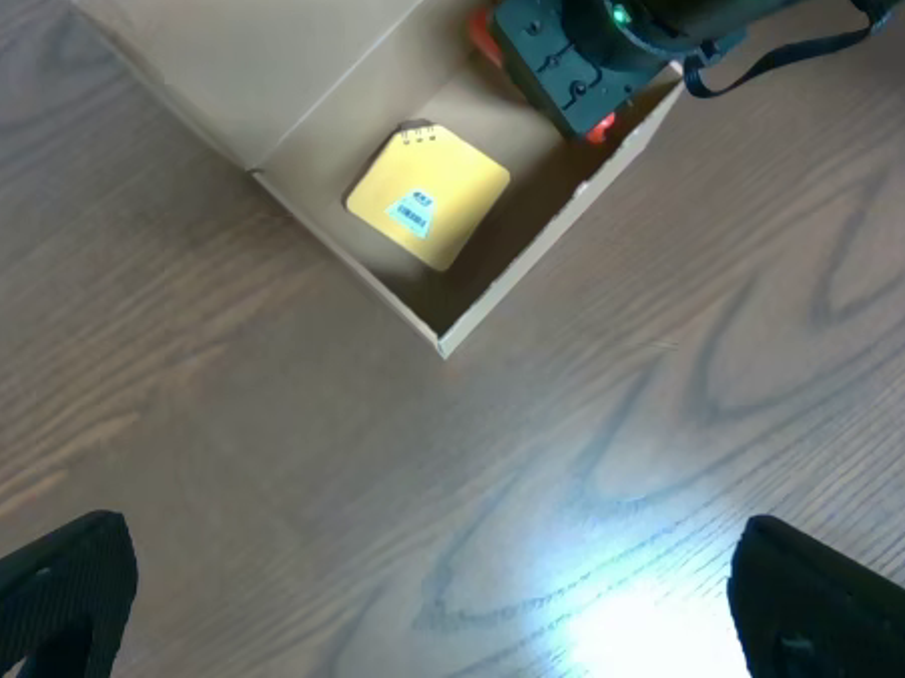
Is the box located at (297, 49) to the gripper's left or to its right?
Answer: Left.
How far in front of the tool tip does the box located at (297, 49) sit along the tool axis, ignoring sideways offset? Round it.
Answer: Around 0.31 m.
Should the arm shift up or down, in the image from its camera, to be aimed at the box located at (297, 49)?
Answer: Up.
